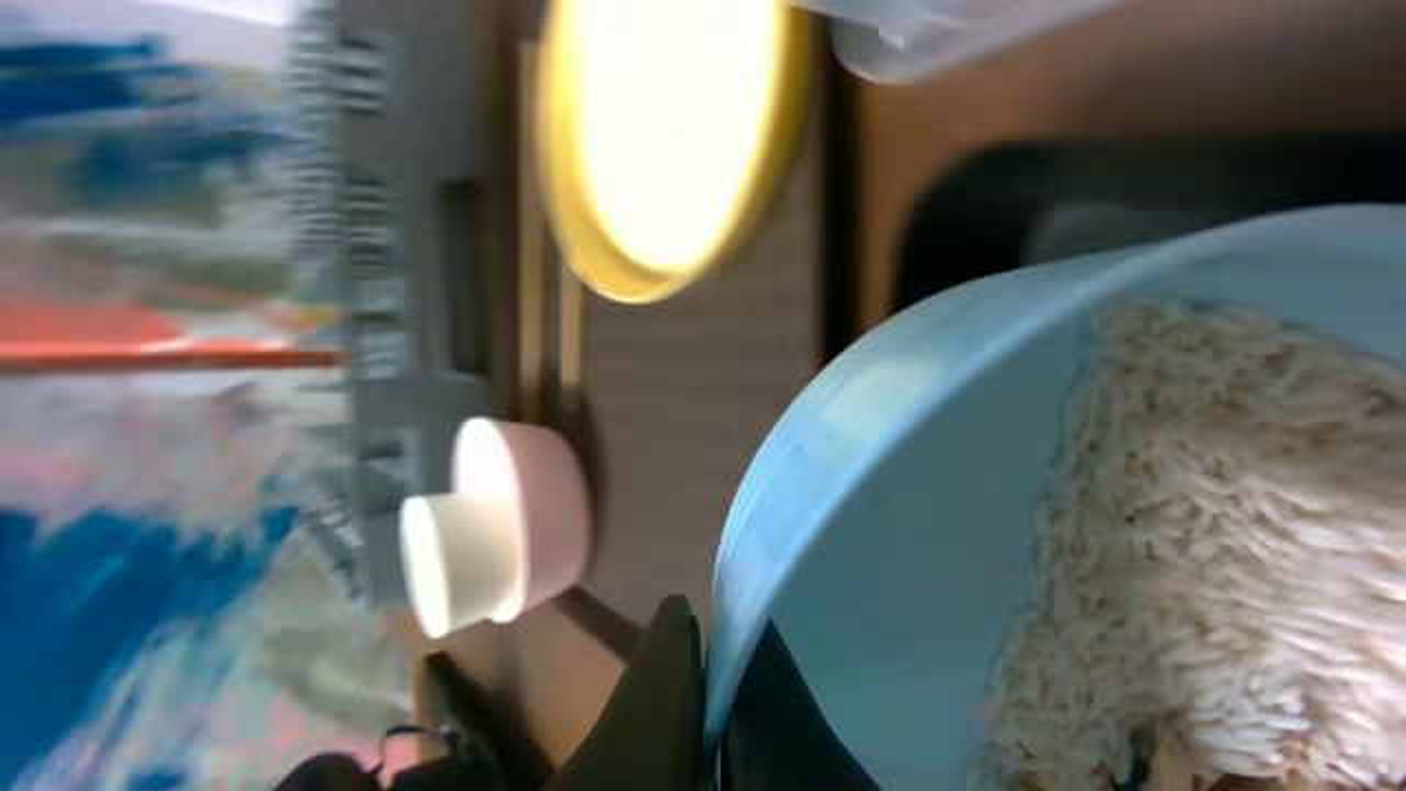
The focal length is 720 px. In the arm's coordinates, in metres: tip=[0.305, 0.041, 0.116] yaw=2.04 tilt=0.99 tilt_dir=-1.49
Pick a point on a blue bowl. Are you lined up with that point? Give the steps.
Blue bowl: at (875, 552)
Spot straight below the gripper: (824, 611)
Offset right in the picture ≈ 0.005 m
Offset up in the picture ≈ 0.010 m
Picture right, in the arm's axes = (cos(yaw), sin(yaw)) = (cos(2.04), sin(2.04)) = (-0.452, 0.892)
Picture up, in the arm's axes = (-sin(yaw), cos(yaw)) = (-0.892, -0.452)
Move = offset right × picture right + offset up × picture up = 0.005 × (-0.452, 0.892) + 0.010 × (-0.892, -0.452) = (-0.011, 0.000) m
Goal = tip + move = (0.305, 0.041) + (-0.011, 0.000) = (0.294, 0.041) m
Length of the move = √((-0.011)² + 0.000²) = 0.011 m
Lined up (within 0.02 m)? 0.011 < 0.02, so yes
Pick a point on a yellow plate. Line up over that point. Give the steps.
Yellow plate: at (662, 172)
Spot straight below the gripper: (824, 611)
Offset right in the picture ≈ -0.200 m
Offset up in the picture ≈ 0.107 m
Picture right, in the arm's axes = (cos(yaw), sin(yaw)) = (cos(2.04), sin(2.04)) = (-0.452, 0.892)
Picture up, in the arm's axes = (-sin(yaw), cos(yaw)) = (-0.892, -0.452)
Move = offset right × picture right + offset up × picture up = -0.200 × (-0.452, 0.892) + 0.107 × (-0.892, -0.452) = (-0.005, -0.227) m
Goal = tip + move = (0.305, 0.041) + (-0.005, -0.227) = (0.300, -0.186) m
Length of the move = √((-0.005)² + (-0.227)²) = 0.227 m
Lined up before the move (within 0.02 m)? 0.227 ≥ 0.02, so no
